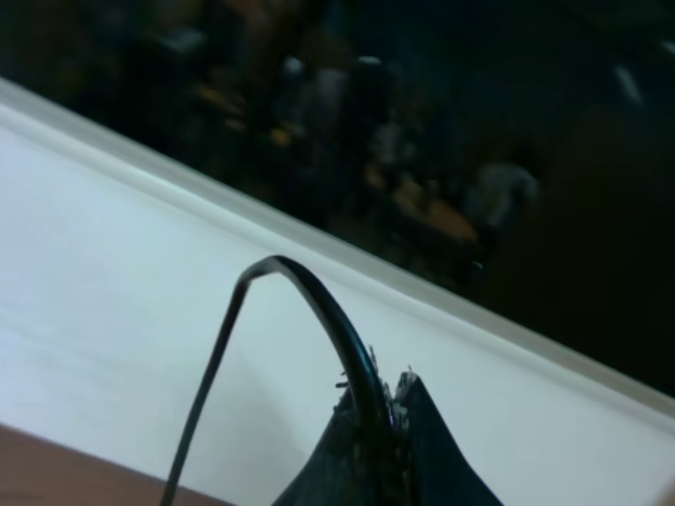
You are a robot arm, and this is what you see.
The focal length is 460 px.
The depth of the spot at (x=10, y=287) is 50.7 cm.
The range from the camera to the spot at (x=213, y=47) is 59.1 cm.
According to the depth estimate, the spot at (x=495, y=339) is 51.6 cm from the camera.
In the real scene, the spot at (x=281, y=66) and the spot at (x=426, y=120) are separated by 20.1 cm, point to point.
